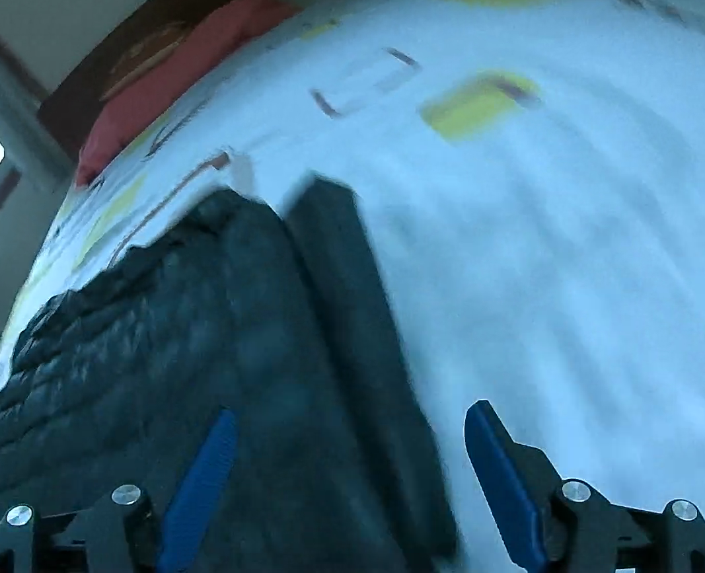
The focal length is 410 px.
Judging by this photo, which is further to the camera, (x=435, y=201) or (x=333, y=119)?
(x=333, y=119)

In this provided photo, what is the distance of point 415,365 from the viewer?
0.168 m

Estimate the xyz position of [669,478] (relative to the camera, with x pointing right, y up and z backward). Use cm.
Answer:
(9.9, -5.8, -8.7)

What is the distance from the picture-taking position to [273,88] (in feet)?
1.761

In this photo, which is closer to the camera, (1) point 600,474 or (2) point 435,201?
(1) point 600,474

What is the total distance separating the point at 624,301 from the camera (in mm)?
135

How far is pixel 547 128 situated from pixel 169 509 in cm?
26.1

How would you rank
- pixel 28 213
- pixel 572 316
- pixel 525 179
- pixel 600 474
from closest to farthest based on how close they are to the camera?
pixel 600 474, pixel 572 316, pixel 525 179, pixel 28 213

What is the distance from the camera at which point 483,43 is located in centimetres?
32.2

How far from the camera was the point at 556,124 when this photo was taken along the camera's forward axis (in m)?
0.215

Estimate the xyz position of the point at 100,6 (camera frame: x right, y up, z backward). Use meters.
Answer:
(-1.011, 1.150, -1.110)

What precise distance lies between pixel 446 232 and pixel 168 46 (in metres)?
1.250

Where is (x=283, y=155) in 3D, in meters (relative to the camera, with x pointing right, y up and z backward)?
(-0.067, 0.128, -0.377)

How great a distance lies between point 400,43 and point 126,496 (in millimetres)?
490

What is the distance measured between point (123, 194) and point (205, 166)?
305mm

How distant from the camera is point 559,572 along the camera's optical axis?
5.0 cm

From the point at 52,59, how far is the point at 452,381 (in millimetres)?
1934

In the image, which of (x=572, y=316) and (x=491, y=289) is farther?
(x=491, y=289)

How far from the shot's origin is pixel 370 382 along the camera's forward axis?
14.8cm

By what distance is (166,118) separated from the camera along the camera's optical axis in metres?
0.899

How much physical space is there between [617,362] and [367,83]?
36.3cm

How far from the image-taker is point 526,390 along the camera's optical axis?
135 mm

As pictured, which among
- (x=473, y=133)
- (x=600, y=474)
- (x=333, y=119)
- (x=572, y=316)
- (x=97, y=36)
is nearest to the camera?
(x=600, y=474)
